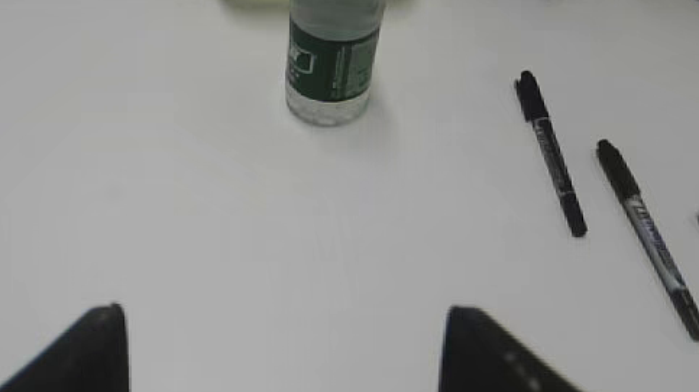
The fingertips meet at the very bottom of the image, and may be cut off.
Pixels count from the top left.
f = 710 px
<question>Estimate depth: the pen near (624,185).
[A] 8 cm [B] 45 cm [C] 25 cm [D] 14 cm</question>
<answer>B</answer>
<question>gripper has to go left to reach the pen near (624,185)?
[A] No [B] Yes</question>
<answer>A</answer>
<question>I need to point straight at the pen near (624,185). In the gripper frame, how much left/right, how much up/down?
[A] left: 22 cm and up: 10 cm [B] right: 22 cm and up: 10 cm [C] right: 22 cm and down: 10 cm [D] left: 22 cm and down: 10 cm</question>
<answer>C</answer>
